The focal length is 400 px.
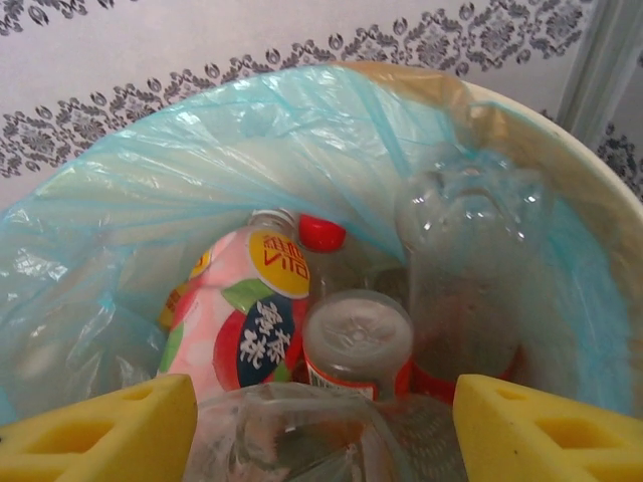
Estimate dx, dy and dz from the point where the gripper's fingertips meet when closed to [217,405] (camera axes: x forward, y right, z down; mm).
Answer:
(65, -42, 29)

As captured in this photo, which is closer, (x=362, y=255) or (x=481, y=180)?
(x=481, y=180)

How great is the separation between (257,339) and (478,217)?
11.6cm

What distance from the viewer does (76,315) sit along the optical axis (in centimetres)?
18.3

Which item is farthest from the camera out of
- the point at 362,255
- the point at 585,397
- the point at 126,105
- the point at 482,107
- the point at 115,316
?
the point at 126,105

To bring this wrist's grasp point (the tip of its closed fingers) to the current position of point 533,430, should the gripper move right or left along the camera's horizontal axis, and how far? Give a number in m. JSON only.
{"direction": "right", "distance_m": 0.035}

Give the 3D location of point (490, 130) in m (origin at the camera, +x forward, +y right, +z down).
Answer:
(0.176, 0.076, -0.052)

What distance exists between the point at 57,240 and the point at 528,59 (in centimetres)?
42.9

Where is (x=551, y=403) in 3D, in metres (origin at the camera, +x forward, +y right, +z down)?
(0.074, 0.044, 0.030)

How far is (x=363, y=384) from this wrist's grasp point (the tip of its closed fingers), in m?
0.08

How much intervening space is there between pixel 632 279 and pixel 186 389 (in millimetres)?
140

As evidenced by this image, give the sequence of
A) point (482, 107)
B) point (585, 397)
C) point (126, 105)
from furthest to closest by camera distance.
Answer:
point (126, 105) → point (482, 107) → point (585, 397)

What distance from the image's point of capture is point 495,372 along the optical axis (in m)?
0.20

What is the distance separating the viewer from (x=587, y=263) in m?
0.15

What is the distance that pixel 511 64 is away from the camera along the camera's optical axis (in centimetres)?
39.1

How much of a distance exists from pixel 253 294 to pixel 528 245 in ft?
0.42

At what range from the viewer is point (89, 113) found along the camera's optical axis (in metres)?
0.40

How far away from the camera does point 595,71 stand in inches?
15.05

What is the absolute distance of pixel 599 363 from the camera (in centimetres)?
13.6

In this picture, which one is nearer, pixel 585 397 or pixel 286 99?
pixel 585 397

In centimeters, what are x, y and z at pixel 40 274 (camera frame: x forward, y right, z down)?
(18.0, -12.9, 1.3)

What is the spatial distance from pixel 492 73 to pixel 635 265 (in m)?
0.33

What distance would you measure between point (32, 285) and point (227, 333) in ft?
0.30

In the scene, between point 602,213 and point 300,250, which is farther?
point 300,250

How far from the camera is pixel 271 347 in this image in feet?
0.62

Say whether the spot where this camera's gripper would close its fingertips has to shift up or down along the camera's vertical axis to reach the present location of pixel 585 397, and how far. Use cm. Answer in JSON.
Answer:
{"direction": "down", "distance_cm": 1.8}

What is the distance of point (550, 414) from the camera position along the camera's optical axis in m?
0.07
